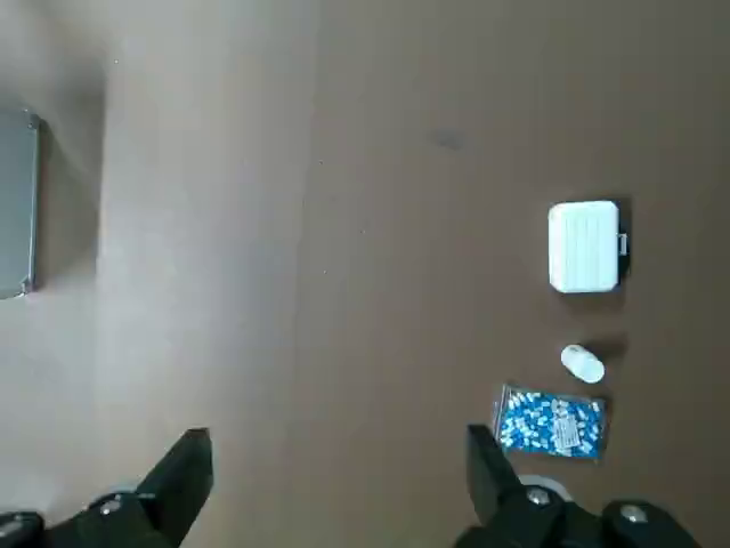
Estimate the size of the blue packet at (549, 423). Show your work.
True size ≈ 14.3 cm
Endpoints: (496, 416), (605, 432)
Size in pixels = sqrt((605 - 496)^2 + (432 - 416)^2) = 110 px
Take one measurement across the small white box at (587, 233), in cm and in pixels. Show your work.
True size ≈ 10.5 cm
Endpoints: (587, 202), (587, 291)
Size in pixels = 291 - 202 = 89 px
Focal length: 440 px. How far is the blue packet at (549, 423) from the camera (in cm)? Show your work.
Distance from the camera = focal length * true size / size in pixels = 440 * 14.3 / 110 = 57.2 cm
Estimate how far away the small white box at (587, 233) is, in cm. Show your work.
Distance from the camera = focal length * true size / size in pixels = 440 * 10.5 / 89 = 51.9 cm
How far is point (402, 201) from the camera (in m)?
0.563
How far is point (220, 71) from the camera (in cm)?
56.1
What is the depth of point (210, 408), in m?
0.618
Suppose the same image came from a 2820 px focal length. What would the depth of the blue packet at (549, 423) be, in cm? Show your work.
Distance from the camera = focal length * true size / size in pixels = 2820 * 14.3 / 110 = 366.6 cm
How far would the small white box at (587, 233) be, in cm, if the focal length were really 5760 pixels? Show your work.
Distance from the camera = focal length * true size / size in pixels = 5760 * 10.5 / 89 = 679.6 cm
